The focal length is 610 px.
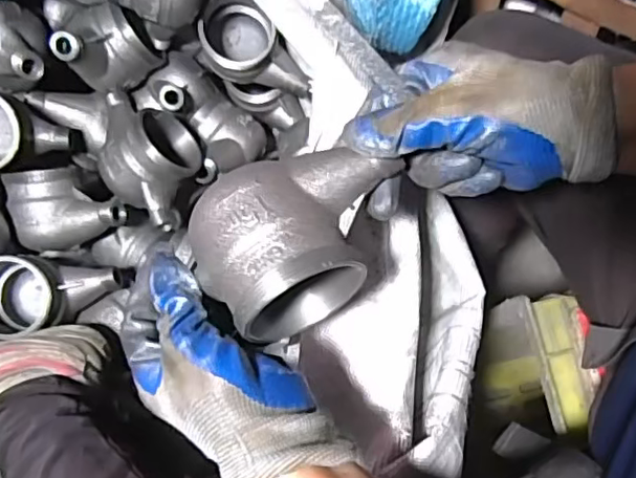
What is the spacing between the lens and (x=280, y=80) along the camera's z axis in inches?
27.83

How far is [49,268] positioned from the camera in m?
0.604

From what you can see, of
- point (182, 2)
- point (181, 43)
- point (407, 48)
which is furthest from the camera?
point (181, 43)

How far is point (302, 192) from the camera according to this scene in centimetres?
32.8

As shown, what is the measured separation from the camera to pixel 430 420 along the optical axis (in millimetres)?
403

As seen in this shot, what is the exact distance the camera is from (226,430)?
29.3cm

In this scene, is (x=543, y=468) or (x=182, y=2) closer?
(x=543, y=468)

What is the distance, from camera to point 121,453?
0.448 m

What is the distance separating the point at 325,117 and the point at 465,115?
0.204m

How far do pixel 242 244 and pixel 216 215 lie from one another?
0.071 ft

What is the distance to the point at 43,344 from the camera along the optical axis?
0.549 m

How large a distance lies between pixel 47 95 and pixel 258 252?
0.464 m

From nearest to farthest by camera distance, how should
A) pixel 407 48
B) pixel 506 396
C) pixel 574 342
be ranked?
1. pixel 574 342
2. pixel 407 48
3. pixel 506 396

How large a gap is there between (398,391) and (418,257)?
3.92 inches

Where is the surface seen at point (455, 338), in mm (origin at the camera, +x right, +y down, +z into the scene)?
(105, 75, 449)

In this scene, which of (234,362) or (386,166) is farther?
(386,166)

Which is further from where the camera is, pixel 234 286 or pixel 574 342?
pixel 574 342

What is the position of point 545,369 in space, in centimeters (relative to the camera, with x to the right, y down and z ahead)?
(18.4, 10.5, 47.1)

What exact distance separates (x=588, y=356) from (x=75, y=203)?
0.508 meters

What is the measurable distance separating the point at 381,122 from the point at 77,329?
0.389 metres

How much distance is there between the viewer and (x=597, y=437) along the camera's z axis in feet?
1.145

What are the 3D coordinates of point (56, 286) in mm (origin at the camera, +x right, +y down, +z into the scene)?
(-251, 48, 606)

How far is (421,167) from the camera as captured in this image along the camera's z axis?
0.351 meters
